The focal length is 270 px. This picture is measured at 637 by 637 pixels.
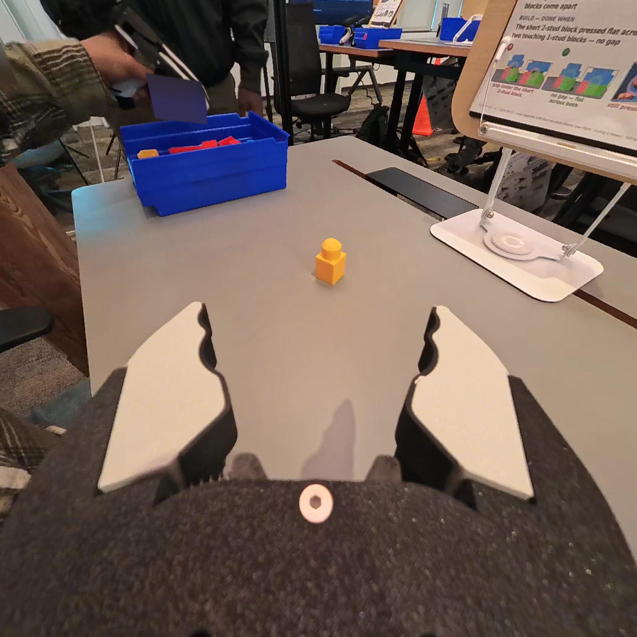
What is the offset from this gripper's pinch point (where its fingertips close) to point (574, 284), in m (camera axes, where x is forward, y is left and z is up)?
(0.240, -0.368, 0.039)

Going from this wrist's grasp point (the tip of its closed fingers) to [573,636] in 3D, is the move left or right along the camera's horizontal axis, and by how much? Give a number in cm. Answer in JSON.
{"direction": "right", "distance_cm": 3.5}

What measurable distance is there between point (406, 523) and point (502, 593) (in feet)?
0.049

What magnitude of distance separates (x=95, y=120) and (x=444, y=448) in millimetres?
5225

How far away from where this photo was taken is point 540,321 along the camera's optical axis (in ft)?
1.126

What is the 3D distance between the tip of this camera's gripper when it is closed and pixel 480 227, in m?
0.480

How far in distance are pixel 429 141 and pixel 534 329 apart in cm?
371.8

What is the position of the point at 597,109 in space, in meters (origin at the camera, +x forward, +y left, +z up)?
(0.288, -0.300, 0.225)

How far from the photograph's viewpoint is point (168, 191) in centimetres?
47.9

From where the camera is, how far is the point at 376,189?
59.6 cm

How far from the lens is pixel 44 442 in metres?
0.312

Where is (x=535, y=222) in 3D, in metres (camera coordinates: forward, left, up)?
(0.505, -0.411, 0.181)

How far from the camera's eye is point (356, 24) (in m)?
2.215

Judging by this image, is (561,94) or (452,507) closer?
(452,507)

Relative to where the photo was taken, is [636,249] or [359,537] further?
[636,249]

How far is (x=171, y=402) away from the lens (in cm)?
7.2

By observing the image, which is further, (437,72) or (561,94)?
(437,72)

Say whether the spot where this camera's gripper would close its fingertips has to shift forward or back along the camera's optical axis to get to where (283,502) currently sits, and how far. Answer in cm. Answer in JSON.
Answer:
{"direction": "back", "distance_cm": 9.5}

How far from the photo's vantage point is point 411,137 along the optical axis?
2420mm

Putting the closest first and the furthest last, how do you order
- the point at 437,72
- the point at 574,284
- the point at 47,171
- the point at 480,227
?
the point at 574,284
the point at 480,227
the point at 437,72
the point at 47,171

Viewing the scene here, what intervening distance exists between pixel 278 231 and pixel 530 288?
40.3 cm

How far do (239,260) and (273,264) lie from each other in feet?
0.187

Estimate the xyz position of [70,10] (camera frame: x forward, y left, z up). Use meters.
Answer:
(0.539, 0.500, 0.620)

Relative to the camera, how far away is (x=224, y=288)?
1.248ft

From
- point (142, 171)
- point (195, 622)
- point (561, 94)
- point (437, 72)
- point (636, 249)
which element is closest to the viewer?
point (195, 622)

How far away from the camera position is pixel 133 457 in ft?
0.196

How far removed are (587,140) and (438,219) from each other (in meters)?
0.232
